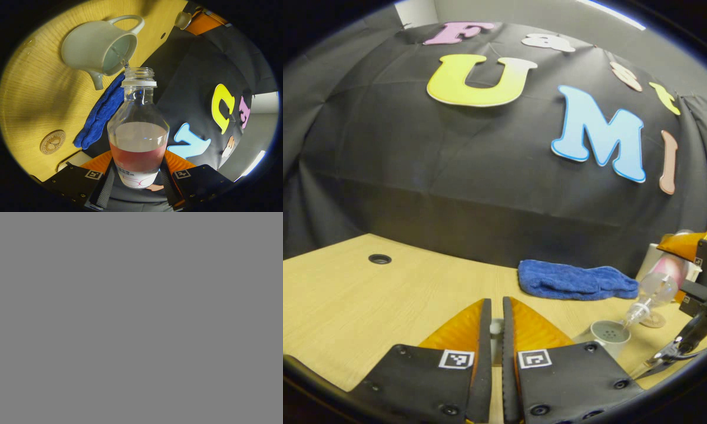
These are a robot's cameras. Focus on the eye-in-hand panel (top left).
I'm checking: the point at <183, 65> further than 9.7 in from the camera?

yes

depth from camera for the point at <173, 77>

Somewhere near 45.1 cm.

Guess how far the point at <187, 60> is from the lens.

47.8 cm from the camera.

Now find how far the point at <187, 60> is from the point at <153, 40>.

That's roughly 29.4 cm.

